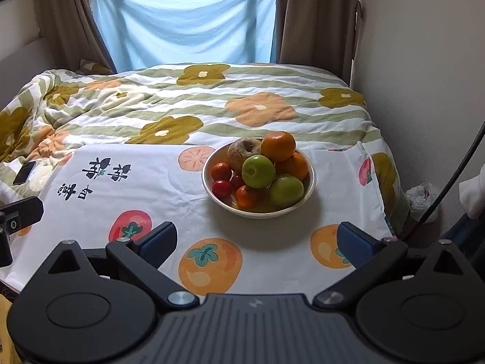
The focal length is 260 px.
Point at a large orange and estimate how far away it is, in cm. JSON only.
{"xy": [278, 146], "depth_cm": 41.1}
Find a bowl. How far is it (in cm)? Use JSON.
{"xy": [263, 210], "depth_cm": 40.3}
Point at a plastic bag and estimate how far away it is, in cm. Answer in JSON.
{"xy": [422, 195], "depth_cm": 77.8}
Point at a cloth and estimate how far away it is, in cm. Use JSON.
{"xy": [314, 13], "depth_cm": 129.3}
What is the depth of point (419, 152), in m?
0.877
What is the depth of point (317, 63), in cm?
151.6
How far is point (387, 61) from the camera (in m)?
1.052
